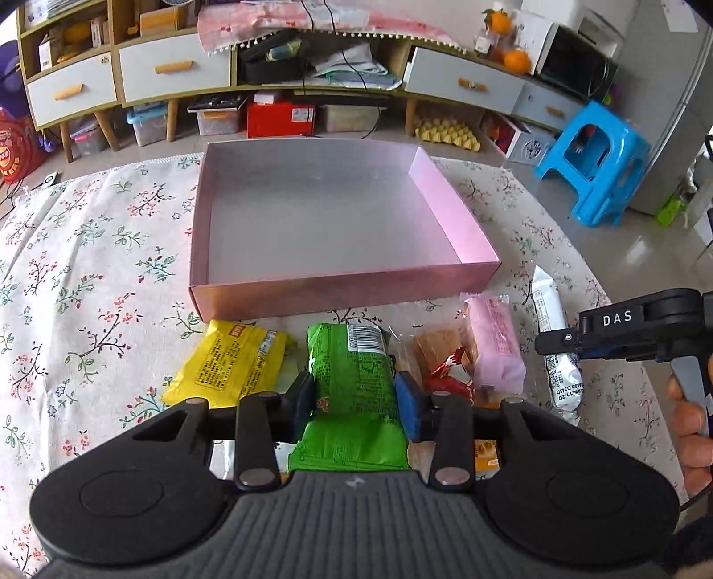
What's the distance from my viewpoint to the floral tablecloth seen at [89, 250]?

About 9.6 inches.

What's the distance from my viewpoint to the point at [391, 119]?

About 45.2 inches.

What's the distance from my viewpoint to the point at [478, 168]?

About 17.8 inches.

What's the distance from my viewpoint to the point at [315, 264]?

About 11.1 inches.

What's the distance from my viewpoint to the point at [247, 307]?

About 8.9 inches.

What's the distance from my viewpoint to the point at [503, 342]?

About 8.8 inches.

